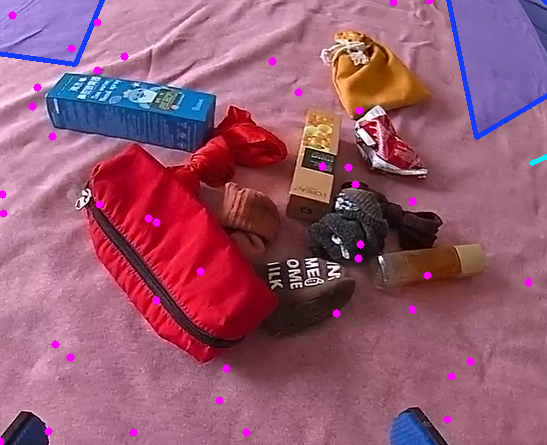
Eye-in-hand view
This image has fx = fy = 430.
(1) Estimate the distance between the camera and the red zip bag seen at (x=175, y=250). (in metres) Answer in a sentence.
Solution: The red zip bag seen at (x=175, y=250) sits 0.327 m from the camera.
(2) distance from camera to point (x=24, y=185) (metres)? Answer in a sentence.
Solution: From the viewpoint of this photo, point (x=24, y=185) is 0.375 m away.
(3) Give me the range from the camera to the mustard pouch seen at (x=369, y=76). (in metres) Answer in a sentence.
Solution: Measured from the camera, the mustard pouch seen at (x=369, y=76) is 0.505 m away.
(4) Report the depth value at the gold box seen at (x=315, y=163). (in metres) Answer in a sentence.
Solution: In this image, the depth of the gold box seen at (x=315, y=163) is roughly 0.400 m.
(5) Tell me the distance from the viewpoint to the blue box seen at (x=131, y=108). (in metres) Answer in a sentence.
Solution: Along the camera's viewing axis, the blue box seen at (x=131, y=108) is 0.395 m out.
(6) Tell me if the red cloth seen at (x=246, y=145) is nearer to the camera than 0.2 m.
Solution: No
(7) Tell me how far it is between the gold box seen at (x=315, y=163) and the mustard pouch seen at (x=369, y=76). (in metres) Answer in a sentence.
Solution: The distance from the gold box seen at (x=315, y=163) to the mustard pouch seen at (x=369, y=76) is 0.182 m.
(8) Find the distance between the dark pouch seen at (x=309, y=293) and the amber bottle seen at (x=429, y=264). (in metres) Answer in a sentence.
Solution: The real-world distance between the dark pouch seen at (x=309, y=293) and the amber bottle seen at (x=429, y=264) is approximately 0.117 m.
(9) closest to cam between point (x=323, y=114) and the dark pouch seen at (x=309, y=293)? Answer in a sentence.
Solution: Looking at point (x=323, y=114) and the dark pouch seen at (x=309, y=293), what sits nearer the lens is the dark pouch seen at (x=309, y=293).
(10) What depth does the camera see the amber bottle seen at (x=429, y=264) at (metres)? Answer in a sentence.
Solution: The distance between the lens and the amber bottle seen at (x=429, y=264) is 0.371 m.
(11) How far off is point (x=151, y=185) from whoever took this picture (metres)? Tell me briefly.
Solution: Along the camera's viewing axis, point (x=151, y=185) is 0.346 m out.
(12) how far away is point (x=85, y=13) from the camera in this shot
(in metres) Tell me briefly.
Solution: The image puts point (x=85, y=13) at a depth of 0.561 m.
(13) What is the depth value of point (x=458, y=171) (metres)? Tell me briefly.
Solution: Point (x=458, y=171) has a depth from the camera of 0.484 m.
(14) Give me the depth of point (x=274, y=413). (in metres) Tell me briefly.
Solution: In camera coordinates, point (x=274, y=413) has a depth of 0.300 m.
